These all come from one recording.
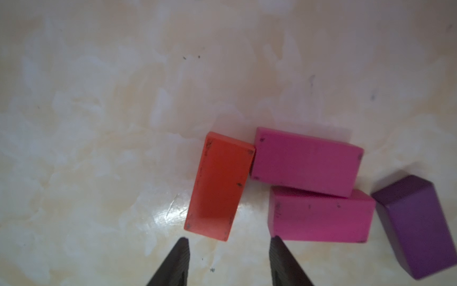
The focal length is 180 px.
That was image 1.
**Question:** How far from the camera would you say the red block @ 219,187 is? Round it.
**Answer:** 10 centimeters

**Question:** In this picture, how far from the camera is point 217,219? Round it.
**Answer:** 11 centimeters

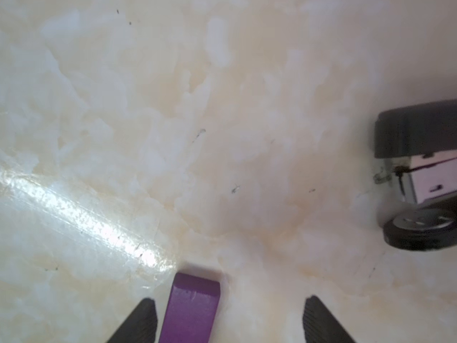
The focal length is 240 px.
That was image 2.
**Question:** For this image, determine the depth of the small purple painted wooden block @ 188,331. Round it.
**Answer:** 14 centimeters

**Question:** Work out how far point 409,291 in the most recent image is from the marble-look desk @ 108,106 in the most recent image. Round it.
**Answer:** 22 centimeters

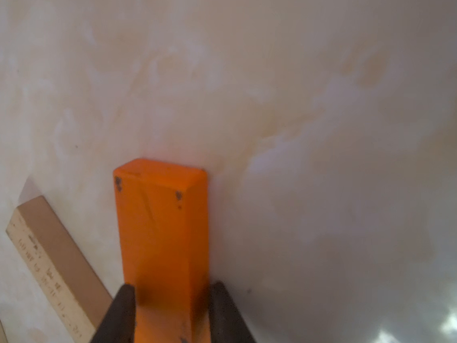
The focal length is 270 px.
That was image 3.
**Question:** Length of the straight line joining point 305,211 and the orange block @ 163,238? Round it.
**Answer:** 4 centimeters

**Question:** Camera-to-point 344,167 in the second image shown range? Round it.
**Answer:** 15 centimeters

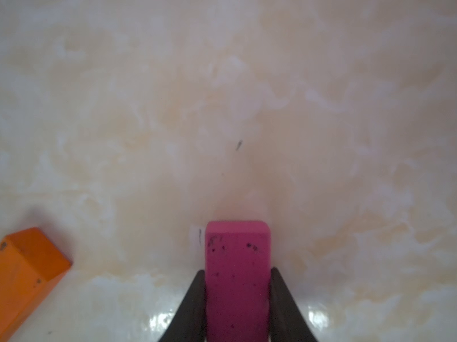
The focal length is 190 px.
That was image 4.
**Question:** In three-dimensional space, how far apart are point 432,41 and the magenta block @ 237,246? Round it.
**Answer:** 12 centimeters

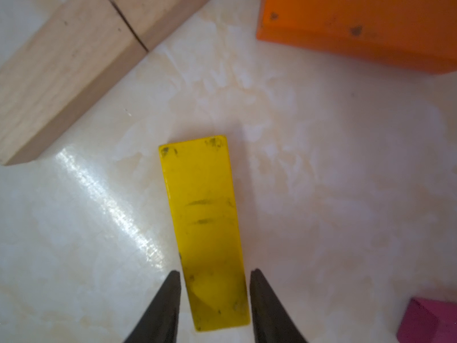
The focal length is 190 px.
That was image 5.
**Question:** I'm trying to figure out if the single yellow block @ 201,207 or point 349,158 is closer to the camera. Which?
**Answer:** the single yellow block @ 201,207

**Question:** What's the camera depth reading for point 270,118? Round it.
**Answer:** 9 centimeters

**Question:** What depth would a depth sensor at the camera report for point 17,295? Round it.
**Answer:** 10 centimeters

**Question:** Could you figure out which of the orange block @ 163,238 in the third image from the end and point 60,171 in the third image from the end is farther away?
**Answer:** point 60,171 in the third image from the end

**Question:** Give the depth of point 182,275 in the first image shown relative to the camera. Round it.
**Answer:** 8 centimeters

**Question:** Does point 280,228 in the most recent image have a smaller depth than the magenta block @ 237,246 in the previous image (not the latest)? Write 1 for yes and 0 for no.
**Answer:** 0

